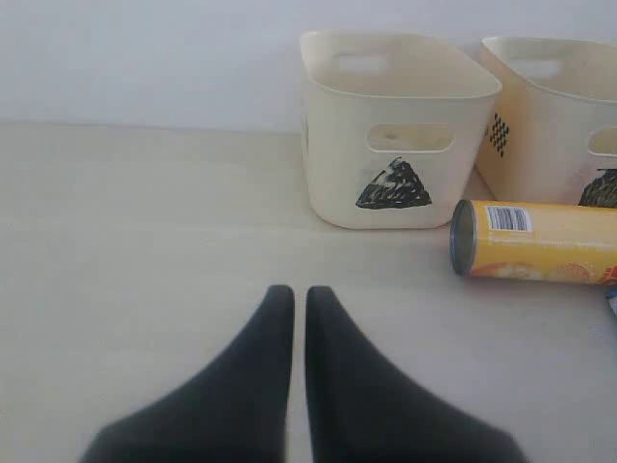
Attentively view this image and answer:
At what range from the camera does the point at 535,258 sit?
370mm

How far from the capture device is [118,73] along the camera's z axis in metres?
0.643

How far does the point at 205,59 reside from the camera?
0.634 m

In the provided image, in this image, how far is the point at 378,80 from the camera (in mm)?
646

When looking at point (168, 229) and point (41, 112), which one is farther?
point (41, 112)

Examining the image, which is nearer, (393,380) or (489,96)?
(393,380)

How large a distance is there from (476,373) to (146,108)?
0.552m

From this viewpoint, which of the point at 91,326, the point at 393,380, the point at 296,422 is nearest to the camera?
the point at 393,380

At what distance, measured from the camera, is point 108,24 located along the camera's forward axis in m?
0.606

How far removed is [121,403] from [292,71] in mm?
477

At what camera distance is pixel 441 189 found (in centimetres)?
46.7

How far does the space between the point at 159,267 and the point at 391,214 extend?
228 millimetres

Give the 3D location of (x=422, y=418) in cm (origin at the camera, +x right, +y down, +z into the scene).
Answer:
(1.4, 2.4, 6.2)

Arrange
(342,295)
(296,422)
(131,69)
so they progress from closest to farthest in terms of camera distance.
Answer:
(296,422) → (342,295) → (131,69)

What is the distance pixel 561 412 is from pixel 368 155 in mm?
244

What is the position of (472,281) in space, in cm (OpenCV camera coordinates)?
(14.6, 4.5, 42.9)

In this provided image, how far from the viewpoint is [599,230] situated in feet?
1.208

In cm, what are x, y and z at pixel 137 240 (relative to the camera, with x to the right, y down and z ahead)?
(-16.4, 0.8, 46.0)

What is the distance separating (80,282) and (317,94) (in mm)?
258

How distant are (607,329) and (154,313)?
1.177 feet

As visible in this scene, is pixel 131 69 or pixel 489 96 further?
pixel 131 69

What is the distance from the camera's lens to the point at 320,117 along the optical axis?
42.7 centimetres

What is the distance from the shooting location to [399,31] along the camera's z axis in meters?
0.617
